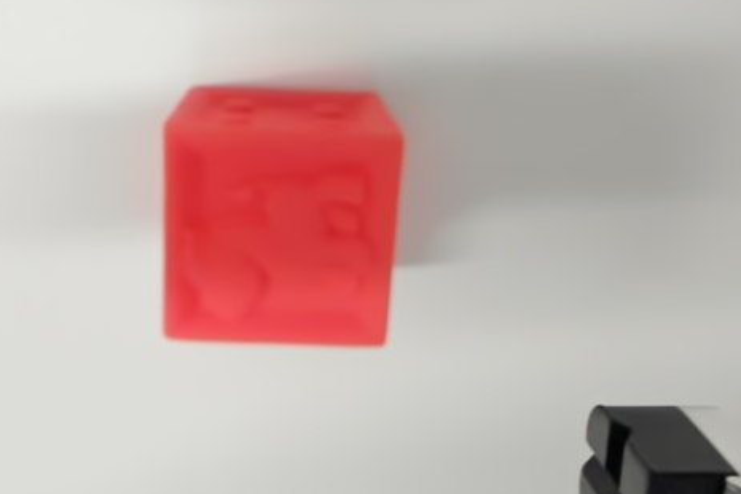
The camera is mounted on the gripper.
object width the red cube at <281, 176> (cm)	5.3
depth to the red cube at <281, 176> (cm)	18.4
